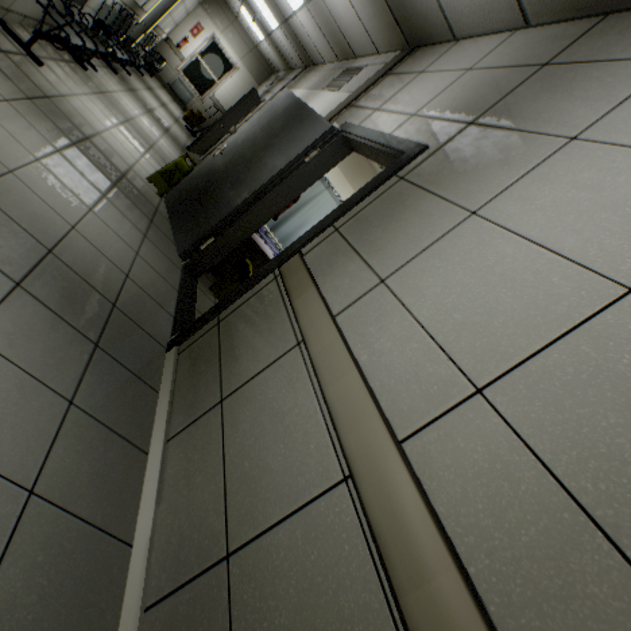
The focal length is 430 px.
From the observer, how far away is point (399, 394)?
1.48 metres

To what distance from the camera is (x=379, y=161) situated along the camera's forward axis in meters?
3.48

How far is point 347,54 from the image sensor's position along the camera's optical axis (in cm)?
670

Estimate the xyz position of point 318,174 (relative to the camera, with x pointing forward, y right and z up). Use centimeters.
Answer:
(427, 2, 140)

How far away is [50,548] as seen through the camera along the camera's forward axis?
1.43 meters

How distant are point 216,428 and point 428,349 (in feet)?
3.45

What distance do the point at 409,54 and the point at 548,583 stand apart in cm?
501

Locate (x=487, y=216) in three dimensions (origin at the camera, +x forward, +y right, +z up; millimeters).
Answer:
(1869, 715, 419)

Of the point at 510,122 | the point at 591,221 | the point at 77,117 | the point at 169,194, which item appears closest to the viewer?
the point at 591,221

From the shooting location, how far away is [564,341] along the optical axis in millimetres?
1260

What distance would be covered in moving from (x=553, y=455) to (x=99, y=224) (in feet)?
11.2

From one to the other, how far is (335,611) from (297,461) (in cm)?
50

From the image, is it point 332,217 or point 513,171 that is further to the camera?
point 332,217

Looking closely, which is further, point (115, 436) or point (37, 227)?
point (37, 227)

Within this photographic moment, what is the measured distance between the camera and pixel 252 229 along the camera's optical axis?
439cm

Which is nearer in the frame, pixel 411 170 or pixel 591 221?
pixel 591 221

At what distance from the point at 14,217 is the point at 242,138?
318 cm

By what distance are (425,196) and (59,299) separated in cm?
208

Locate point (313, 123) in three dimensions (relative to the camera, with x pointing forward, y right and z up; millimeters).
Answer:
(4351, -35, 1949)

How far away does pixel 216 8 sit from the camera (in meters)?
13.8

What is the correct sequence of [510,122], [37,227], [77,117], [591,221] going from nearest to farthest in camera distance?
[591,221] → [510,122] → [37,227] → [77,117]

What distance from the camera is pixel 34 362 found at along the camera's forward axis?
6.16 feet

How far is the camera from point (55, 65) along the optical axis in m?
5.13
